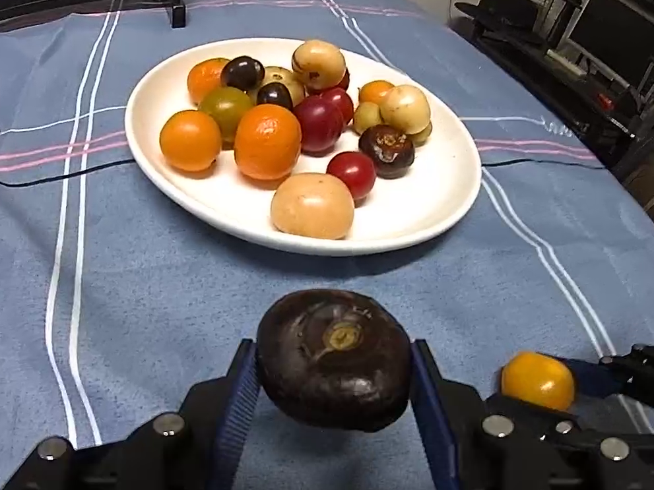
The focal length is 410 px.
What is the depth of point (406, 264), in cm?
23.9
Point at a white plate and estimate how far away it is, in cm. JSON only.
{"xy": [414, 208], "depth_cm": 27.1}
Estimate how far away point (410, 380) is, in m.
0.110
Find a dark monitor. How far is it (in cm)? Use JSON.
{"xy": [612, 32], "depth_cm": 105.5}
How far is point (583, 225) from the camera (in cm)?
31.4
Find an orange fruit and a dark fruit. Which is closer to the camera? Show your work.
Orange fruit: at (267, 146), depth ~ 22.6 cm
Dark fruit: at (330, 351), depth ~ 10.6 cm
Depths: 10.6 < 22.6
Answer: dark fruit
